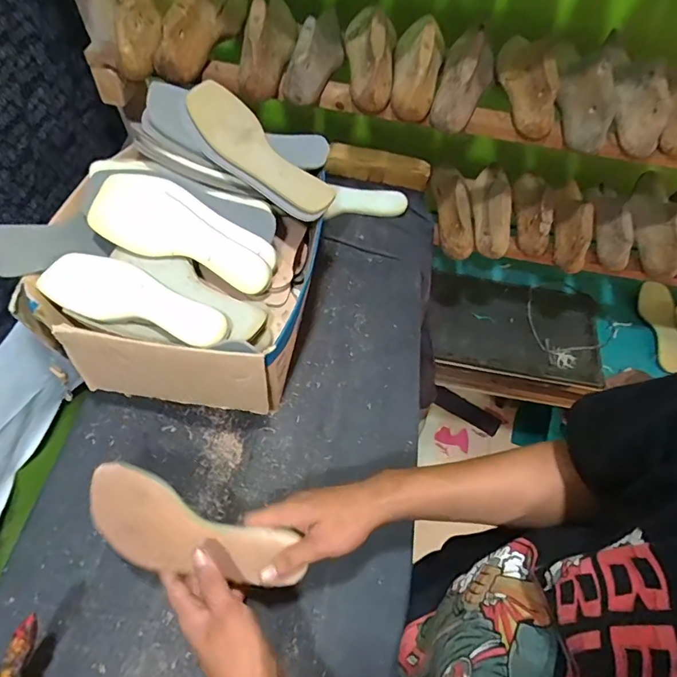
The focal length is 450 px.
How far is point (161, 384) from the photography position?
54.1cm

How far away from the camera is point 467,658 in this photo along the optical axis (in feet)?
1.049

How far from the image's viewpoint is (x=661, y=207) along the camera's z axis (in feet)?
2.948

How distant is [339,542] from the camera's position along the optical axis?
0.428 metres

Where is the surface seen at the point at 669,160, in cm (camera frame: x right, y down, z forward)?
(50.4, -27.1, 68.2)

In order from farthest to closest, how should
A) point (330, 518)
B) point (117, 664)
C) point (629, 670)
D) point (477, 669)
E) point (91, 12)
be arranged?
point (91, 12) > point (117, 664) > point (330, 518) > point (477, 669) > point (629, 670)

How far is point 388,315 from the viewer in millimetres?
740

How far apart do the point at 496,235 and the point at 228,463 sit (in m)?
0.595

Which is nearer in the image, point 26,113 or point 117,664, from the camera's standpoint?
point 117,664

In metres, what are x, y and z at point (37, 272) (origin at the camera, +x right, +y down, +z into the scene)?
(-0.364, -0.080, 0.543)

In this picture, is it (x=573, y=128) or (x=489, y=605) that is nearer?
(x=489, y=605)

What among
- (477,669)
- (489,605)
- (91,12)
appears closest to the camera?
(477,669)

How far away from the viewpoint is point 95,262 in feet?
1.828

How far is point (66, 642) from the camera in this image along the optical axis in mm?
489

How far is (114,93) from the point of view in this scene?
2.300ft

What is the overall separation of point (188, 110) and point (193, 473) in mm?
488

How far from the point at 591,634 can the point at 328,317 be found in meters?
0.539

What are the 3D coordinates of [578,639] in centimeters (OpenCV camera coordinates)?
(13.2, 16.6, 24.7)

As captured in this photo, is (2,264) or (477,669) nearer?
(477,669)

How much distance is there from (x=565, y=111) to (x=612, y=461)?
0.536 meters

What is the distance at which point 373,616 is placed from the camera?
0.522 metres

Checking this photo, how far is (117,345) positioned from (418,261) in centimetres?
52.1

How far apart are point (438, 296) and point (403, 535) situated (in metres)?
0.647
